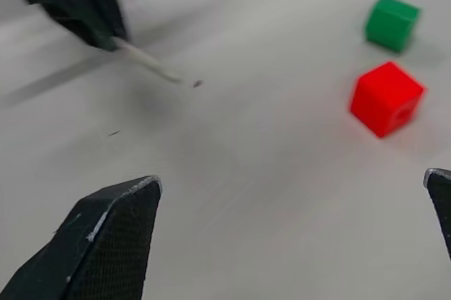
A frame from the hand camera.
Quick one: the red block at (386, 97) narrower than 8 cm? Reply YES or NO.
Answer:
YES
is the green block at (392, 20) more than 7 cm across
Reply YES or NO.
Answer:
NO
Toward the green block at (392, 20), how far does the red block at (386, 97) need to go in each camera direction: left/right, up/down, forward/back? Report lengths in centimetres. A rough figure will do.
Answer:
right 2 / up 6 / forward 5
